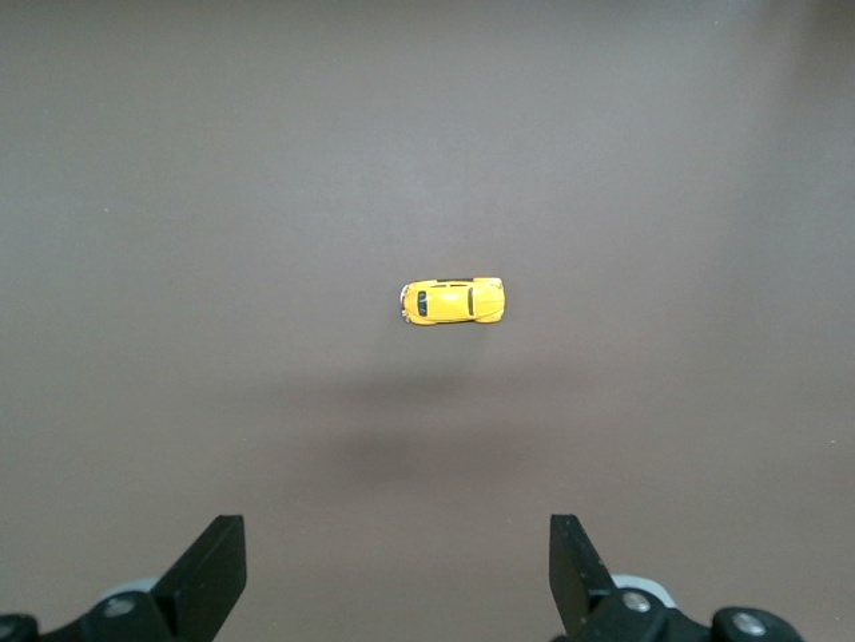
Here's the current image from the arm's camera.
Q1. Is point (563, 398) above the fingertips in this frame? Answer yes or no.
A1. yes

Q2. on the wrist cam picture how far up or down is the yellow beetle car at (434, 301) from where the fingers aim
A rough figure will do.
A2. 6 centimetres up

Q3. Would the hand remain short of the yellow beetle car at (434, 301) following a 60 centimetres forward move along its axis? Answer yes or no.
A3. no

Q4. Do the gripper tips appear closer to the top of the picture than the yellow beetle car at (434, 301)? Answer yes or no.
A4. no

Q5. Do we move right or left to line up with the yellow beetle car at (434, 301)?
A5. right

